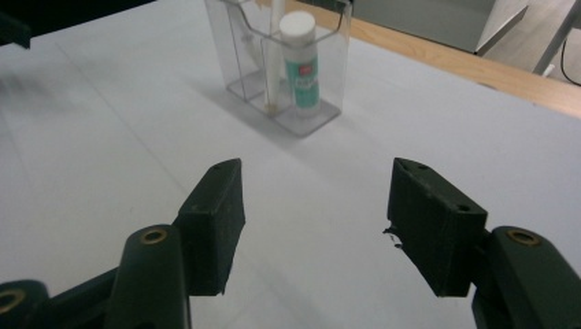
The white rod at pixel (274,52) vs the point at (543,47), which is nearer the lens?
It looks like the white rod at pixel (274,52) is nearer.
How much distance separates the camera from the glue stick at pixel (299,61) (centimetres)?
Depth: 21.6 cm.
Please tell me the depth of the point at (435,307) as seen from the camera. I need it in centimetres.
Somewhere near 16.7 cm.
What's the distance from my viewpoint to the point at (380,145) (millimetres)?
The point at (380,145) sits about 258 mm away.
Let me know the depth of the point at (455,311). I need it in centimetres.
It's 16.5 cm away.
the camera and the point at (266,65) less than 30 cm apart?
Yes.
